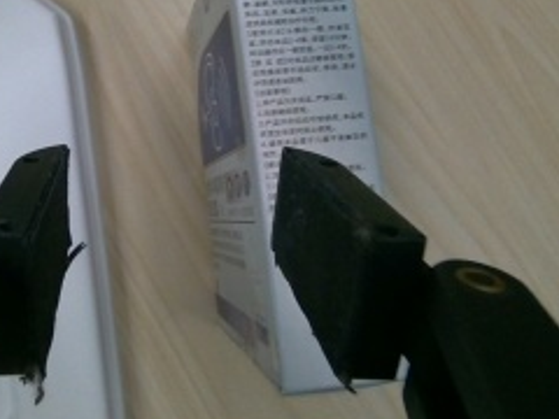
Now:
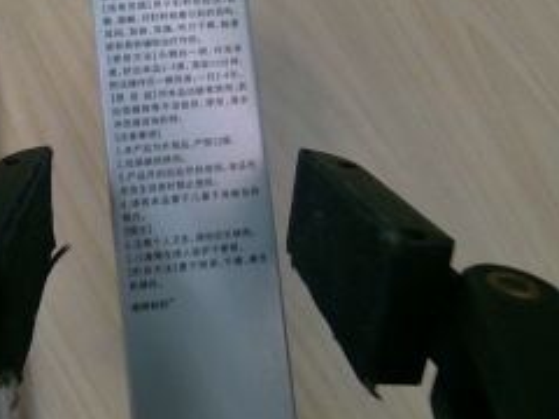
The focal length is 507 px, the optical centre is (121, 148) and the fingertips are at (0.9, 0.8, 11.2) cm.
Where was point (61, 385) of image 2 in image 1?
[156, 334]
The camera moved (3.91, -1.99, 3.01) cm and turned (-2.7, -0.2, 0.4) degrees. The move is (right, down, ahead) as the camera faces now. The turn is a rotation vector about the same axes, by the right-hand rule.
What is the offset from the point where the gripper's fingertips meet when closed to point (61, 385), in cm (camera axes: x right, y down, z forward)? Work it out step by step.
In image 1: (156, 334)
Lens distortion: small
Corrected for the turn = (156, 334) rotated by (2.7, 0.2, -0.4) degrees = (158, 307)
Shift in x = 158 − 61 = 97 px
Pixels from centre = 158 − 121 = 37 px
Depth = (focal length × move right − pixels from centre × move ahead) ÷ shift = (507 × 3.91 − 37 × 3.01) ÷ 97 = (1982.37 − 111.37) ÷ 97 = 1871 ÷ 97 = 19.3 cm
Right of the camera = (x − centre x) × depth ÷ focal length = (61 − 121) × 19.3 ÷ 507 = -2.3 cm
Down from the camera = (y − centre y) × depth ÷ focal length = (385 − 148) × 19.3 ÷ 507 = 9.0 cm
From the fingertips = (right, down, depth) − fingertips = (-2.3, 9.0, 19.3) − (0.9, 0.8, 11.2) = (-3.2, 8.2, 8.1) cm
Would closing now pinch that exact spot? no
